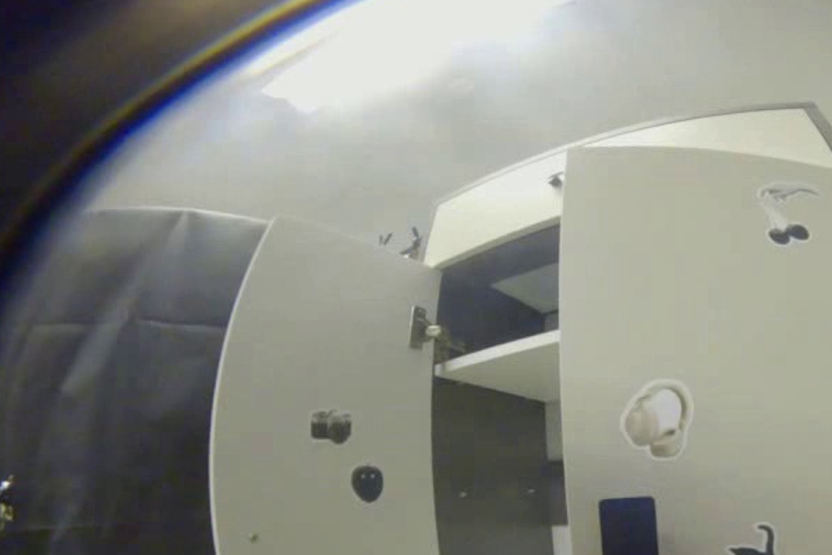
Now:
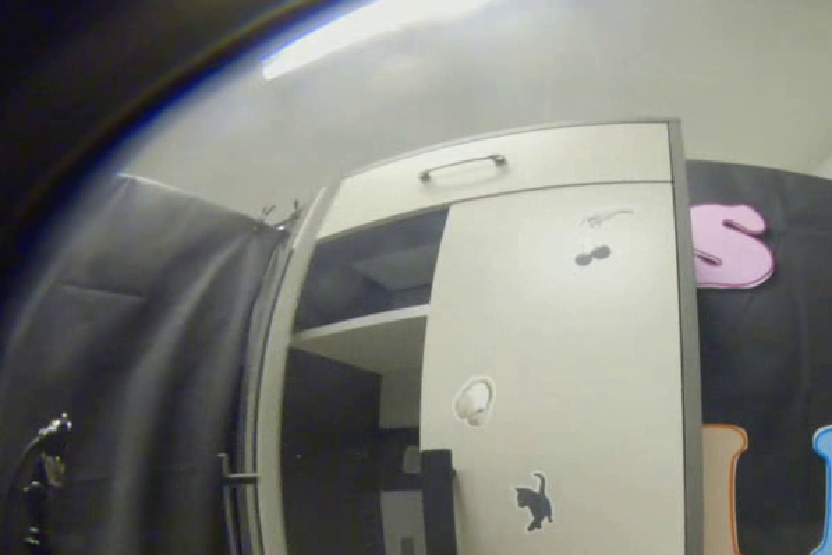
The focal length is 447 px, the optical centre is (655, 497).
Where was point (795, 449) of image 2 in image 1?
out of view
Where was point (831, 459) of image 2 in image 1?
out of view
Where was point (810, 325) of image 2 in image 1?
out of view
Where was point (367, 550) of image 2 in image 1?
out of view
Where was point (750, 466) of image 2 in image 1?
out of view
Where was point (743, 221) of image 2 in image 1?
out of view
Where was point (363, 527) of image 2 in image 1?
out of view
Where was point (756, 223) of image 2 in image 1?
out of view
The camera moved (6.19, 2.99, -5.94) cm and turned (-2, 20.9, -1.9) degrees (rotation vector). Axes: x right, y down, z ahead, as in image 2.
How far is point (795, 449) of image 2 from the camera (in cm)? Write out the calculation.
Same point in image 1: out of view, so can't triangulate
Estimated depth ≈ 77.5 cm
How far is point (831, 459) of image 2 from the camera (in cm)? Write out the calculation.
Same point in image 1: out of view, so can't triangulate
Estimated depth ≈ 77.5 cm
